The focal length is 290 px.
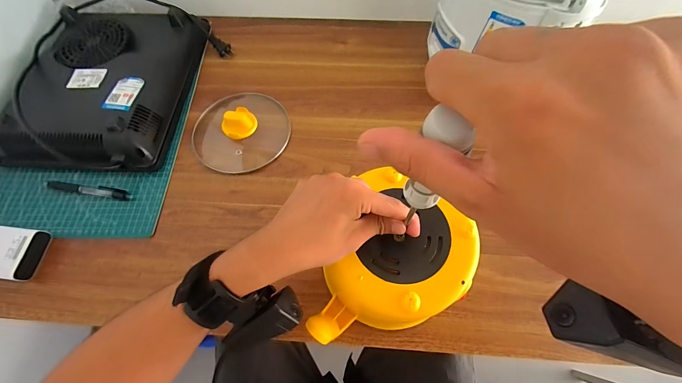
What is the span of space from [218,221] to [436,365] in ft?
1.343

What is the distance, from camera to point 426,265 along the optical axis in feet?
0.918

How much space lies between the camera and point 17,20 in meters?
0.516

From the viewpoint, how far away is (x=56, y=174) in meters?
0.465

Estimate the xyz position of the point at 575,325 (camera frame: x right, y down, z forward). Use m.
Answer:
(0.112, 0.064, 0.140)

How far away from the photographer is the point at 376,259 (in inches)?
11.22

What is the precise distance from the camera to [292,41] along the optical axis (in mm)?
602

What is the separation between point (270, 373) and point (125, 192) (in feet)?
1.190

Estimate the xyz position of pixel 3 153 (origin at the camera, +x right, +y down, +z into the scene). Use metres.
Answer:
(-0.539, -0.061, 0.471)

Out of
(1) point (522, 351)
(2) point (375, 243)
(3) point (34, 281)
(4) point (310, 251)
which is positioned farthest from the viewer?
(3) point (34, 281)

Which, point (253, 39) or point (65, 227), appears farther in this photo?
point (253, 39)

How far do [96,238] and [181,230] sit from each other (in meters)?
0.122

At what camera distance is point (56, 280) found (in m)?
0.405

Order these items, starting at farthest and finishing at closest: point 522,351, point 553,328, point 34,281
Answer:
point 34,281
point 522,351
point 553,328

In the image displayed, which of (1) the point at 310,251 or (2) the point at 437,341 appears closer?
(1) the point at 310,251

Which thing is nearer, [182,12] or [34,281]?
[34,281]

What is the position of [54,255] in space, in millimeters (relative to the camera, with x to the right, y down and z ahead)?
(-405, 90, 417)

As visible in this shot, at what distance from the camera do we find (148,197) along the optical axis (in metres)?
0.445

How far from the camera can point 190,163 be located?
18.68 inches

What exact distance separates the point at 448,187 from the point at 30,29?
803mm

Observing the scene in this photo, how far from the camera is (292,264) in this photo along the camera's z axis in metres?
0.224

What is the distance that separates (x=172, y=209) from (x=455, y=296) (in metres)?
0.400

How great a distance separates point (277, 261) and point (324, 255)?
0.121ft
